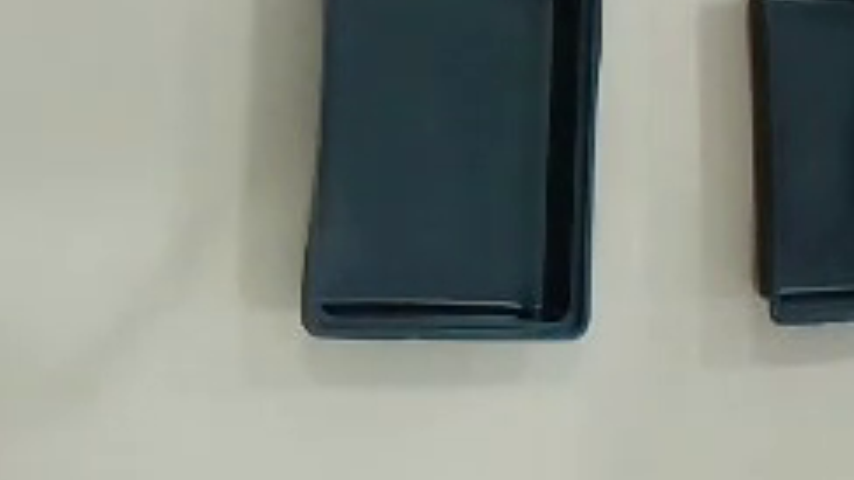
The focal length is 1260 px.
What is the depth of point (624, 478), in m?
0.641
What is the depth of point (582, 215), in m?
0.591
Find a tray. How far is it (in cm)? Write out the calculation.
Pixel: (460, 26)
Edges: (320, 122), (593, 133)
Size in the image = √((593 − 320)² + (133 − 122)²) = 273 px
Real size ≈ 12.9 cm
Distance = focal length × real size / size in the image = 1260 × 12.9 / 273 = 59.5 cm
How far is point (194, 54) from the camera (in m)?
0.546
